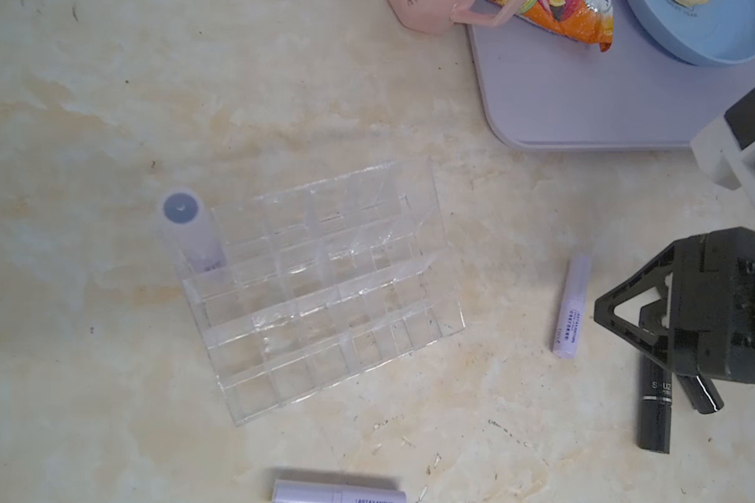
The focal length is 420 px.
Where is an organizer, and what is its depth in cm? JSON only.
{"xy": [329, 294], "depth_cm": 27.8}
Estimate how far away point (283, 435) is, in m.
0.25
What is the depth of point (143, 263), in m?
0.25
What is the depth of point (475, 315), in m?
0.31
